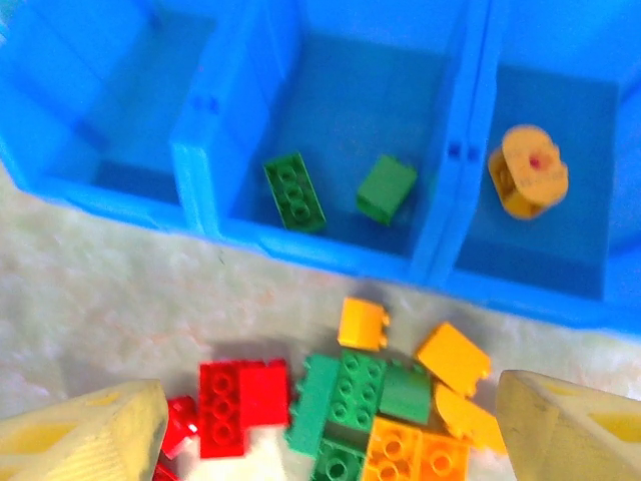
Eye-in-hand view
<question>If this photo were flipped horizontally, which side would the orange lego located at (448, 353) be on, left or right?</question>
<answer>Left</answer>
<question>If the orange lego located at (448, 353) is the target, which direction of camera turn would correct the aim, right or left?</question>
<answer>Right</answer>
